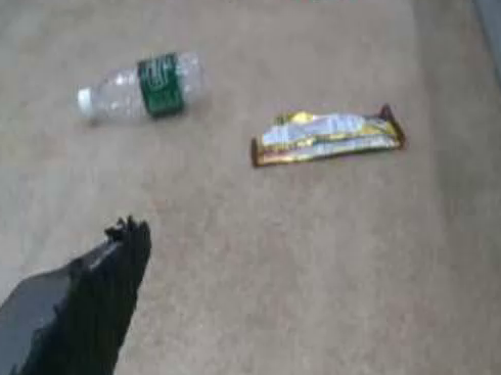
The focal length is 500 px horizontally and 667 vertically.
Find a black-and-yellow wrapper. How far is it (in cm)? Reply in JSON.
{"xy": [301, 136], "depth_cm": 69.3}
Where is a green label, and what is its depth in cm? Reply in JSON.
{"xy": [157, 73], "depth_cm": 70.8}
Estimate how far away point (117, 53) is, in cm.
87.7
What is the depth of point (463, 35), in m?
0.90
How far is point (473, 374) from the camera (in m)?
0.46
